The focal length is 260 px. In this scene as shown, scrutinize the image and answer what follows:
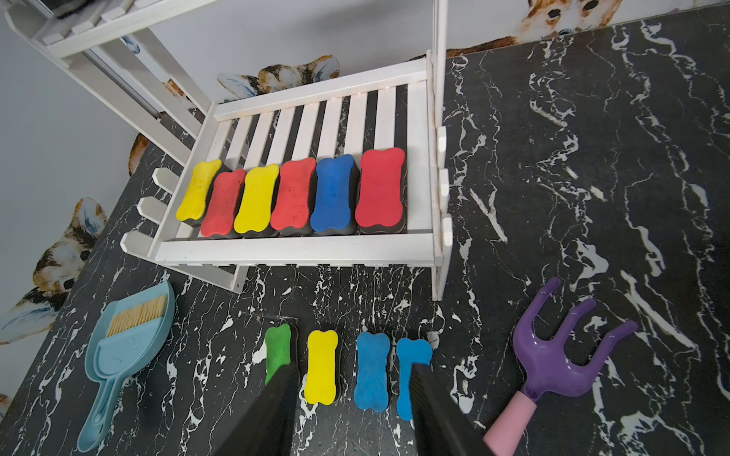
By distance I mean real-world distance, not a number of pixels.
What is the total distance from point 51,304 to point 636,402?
3.068 feet

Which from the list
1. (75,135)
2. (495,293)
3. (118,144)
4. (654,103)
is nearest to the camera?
(495,293)

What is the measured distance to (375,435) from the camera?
27.0 centimetres

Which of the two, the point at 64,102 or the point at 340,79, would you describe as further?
the point at 64,102

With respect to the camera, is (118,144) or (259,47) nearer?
(259,47)

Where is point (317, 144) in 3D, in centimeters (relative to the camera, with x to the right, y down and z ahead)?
(-4.4, -9.8, 31.2)

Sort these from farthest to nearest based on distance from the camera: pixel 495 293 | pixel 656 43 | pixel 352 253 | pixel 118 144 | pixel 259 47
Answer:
pixel 118 144 → pixel 259 47 → pixel 656 43 → pixel 495 293 → pixel 352 253

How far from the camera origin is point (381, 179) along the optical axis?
0.213m

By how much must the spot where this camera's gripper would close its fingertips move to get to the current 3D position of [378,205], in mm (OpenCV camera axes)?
(19, -70, 108)

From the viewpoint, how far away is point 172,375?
0.364m

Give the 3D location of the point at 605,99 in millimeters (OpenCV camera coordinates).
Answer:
(339, -166, 345)

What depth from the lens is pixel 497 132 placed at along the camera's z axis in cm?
37.2

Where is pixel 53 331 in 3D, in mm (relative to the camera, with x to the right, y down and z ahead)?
(-557, 173, 473)

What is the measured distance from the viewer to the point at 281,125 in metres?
0.310

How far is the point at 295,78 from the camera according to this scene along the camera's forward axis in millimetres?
579

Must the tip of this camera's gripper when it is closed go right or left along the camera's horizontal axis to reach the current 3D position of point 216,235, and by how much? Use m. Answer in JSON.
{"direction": "left", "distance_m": 0.132}

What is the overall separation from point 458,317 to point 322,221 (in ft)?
0.632

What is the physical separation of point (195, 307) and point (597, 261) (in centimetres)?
53.1

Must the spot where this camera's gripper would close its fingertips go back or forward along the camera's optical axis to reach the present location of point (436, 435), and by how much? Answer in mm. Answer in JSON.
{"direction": "back", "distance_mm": 23}

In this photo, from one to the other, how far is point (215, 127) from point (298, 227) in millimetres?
223

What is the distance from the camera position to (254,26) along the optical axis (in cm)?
49.4

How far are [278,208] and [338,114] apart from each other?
13.1cm

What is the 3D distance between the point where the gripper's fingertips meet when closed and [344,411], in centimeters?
23.6

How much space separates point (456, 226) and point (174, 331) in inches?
17.34

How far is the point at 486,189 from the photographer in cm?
34.2

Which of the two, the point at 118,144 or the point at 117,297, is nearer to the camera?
the point at 117,297

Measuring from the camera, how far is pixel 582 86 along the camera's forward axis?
36.2 centimetres
